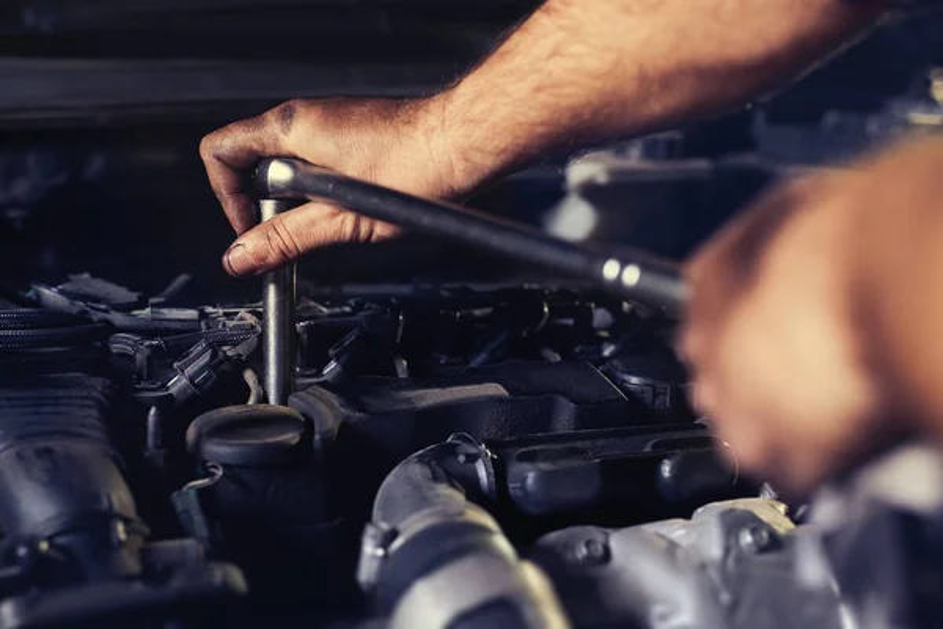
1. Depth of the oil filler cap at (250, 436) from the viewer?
74.4 cm, roughly.
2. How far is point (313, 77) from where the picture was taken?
Approximately 106.4 cm.
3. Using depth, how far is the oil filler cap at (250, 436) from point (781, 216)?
About 27.1 cm.
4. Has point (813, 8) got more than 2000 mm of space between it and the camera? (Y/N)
N
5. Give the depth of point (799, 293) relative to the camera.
Close to 57.3 cm.
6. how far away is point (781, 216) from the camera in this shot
Point (781, 216) sits about 58.8 cm away.
